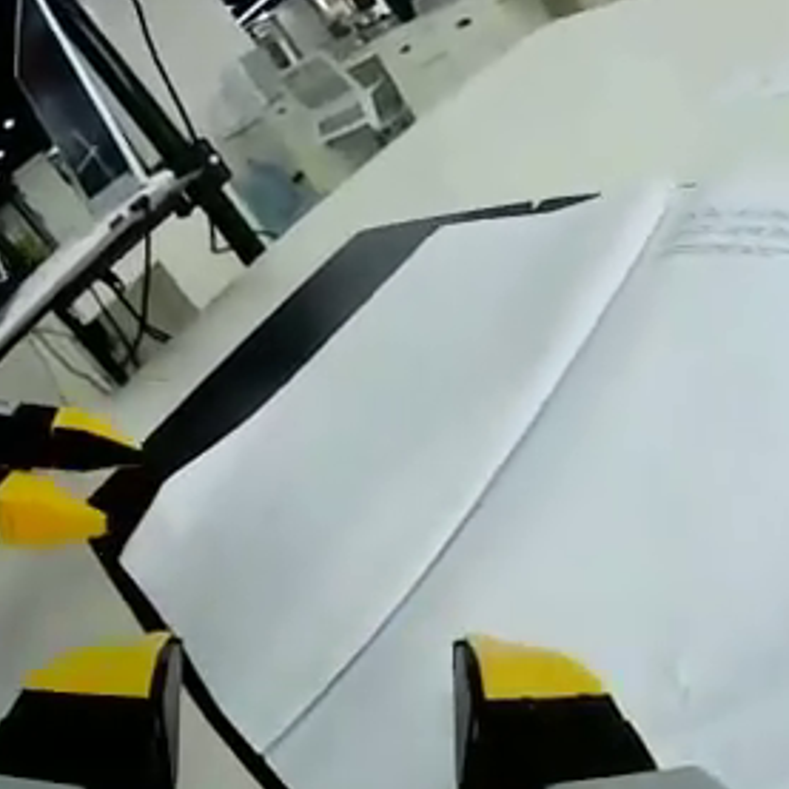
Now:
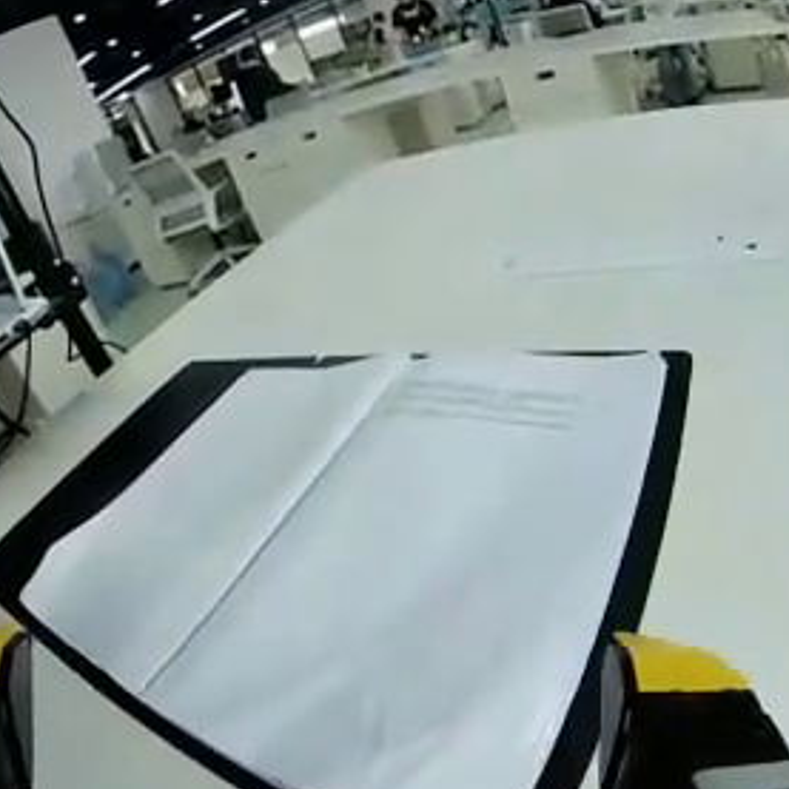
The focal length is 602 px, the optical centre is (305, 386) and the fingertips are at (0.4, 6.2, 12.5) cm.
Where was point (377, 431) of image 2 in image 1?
[659, 277]
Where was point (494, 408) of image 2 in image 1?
out of view
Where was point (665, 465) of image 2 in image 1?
out of view
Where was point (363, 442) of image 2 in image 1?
[641, 295]
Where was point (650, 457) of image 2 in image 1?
out of view
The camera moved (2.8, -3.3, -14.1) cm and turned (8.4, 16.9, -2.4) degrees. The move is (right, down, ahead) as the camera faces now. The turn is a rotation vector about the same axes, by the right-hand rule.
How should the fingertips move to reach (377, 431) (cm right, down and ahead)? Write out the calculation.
Same point in image 1: (659, 277)
Lens distortion: too large to triangulate
Depth by eye ≈ 37.9 cm
Right of the camera = (x - centre x) · depth / focal length = (377 - 305) · 37.9 / 602 = 4.5 cm
Down from the camera = (y - centre y) · depth / focal length = (431 - 386) · 37.9 / 602 = 2.8 cm
From the fingertips = (right, down, depth) - fingertips = (4.5, 2.8, 37.9) - (0.4, 6.2, 12.5) = (4.1, -3.4, 25.4) cm
Between the fingers? no
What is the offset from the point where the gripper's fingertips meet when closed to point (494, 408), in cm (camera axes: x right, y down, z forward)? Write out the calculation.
Same point in image 1: out of view, so can't triangulate
Depth by eye ≈ 34.8 cm
Right of the camera ≈ 11.3 cm
Down from the camera ≈ 1.4 cm
From the fingertips = (right, down, depth) - fingertips = (11.3, 1.4, 34.8) - (0.4, 6.2, 12.5) = (10.9, -4.8, 22.3) cm
Between the fingers? no
